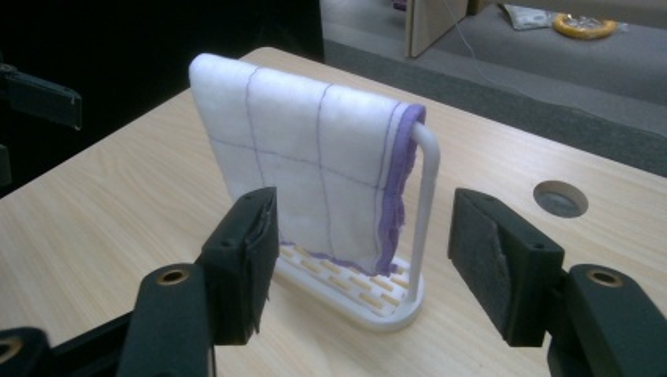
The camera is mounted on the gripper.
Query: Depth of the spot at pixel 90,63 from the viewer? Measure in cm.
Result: Approximately 97.0 cm.
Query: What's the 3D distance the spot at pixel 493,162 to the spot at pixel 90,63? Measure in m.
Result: Approximately 1.103 m.
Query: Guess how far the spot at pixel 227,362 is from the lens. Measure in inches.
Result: Approximately 10.9 in.
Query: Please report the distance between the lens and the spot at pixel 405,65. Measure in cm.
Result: Approximately 169.5 cm.
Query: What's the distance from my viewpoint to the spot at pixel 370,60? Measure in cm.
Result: Approximately 176.1 cm.
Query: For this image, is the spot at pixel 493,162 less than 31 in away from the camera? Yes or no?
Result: Yes.
